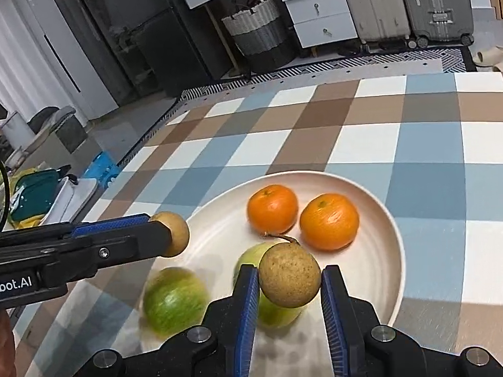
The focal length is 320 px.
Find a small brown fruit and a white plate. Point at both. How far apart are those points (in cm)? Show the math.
Small brown fruit: at (178, 228), depth ≈ 17.0 cm
White plate: at (292, 374), depth ≈ 16.9 cm
Offset across the image ≈ 11.0 cm
Depth offset = 17.0 − 16.9 = 0.1 cm
Total distance = √(offset across the image² + depth offset²) = √(11.0² + 0.1²) = 11.0 cm
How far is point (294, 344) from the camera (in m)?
0.184
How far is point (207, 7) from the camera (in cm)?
176.0
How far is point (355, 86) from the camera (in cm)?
40.3
